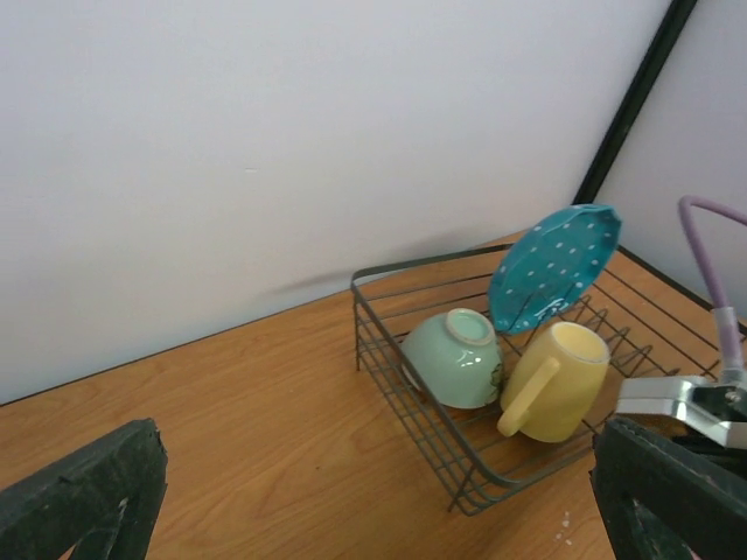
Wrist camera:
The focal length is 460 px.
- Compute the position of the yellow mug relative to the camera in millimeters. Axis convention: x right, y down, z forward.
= (169, 96, 417)
